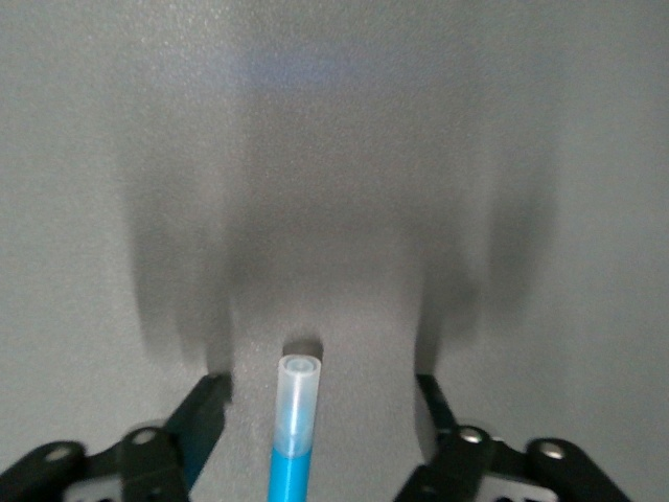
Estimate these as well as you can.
Could you work out the distance between the spot at <286, 318> and the spot at <443, 96>?
(A) 9.1 cm
(B) 17.3 cm
(C) 62.8 cm
(D) 33.0 cm
Answer:
A
What's the as-the-crow-flies distance from the spot at <273, 321> to the spot at <547, 220>?
(A) 6.5 cm
(B) 4.1 cm
(C) 10.3 cm
Answer:
C
What is the Euclidean distance between the spot at <193, 145> and the spot at <147, 420>?
(A) 3.2 cm
(B) 1.8 cm
(C) 5.7 cm
(D) 10.0 cm
Answer:
D
How far back from the lens is the spot at <547, 220>?
(A) 26.8 cm
(B) 50.3 cm
(C) 14.3 cm
Answer:
C
Tell me the distance between the camera and the spot at <273, 321>.
(A) 28.6 cm
(B) 3.5 cm
(C) 14.2 cm
(D) 7.1 cm
Answer:
C
